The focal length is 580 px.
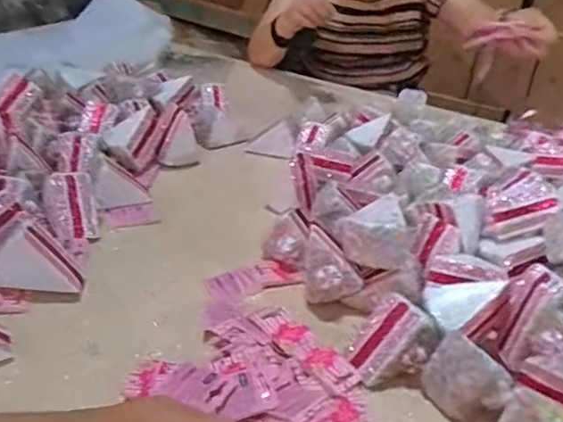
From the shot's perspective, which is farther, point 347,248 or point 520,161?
point 520,161

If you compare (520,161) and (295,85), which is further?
(295,85)

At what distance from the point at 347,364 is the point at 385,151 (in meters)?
0.445

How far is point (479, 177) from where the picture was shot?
0.864 m

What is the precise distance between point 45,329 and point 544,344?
0.501 m

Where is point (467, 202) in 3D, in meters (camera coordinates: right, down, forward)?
(0.223, -0.010, 0.688)

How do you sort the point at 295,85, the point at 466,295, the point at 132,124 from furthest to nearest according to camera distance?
the point at 295,85 > the point at 132,124 > the point at 466,295

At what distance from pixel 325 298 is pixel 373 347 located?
102mm

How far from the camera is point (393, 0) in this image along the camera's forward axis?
4.646 ft

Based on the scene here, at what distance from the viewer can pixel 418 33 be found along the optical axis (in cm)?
144.5

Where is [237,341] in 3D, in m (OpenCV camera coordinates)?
(-0.043, 0.129, 0.573)

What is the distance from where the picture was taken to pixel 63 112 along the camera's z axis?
3.322 ft

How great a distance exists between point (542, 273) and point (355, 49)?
3.051 ft

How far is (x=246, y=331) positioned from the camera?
58.7cm

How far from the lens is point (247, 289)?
66.9cm

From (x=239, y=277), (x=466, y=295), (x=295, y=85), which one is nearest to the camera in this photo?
(x=466, y=295)

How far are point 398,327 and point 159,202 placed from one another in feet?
1.349

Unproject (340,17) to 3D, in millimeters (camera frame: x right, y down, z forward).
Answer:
(146, -479, 1421)

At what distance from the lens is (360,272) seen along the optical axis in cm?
66.5

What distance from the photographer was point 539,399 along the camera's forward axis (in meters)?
0.474

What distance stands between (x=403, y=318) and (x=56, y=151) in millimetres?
594

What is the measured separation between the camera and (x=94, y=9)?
1.507m

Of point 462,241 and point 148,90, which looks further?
point 148,90
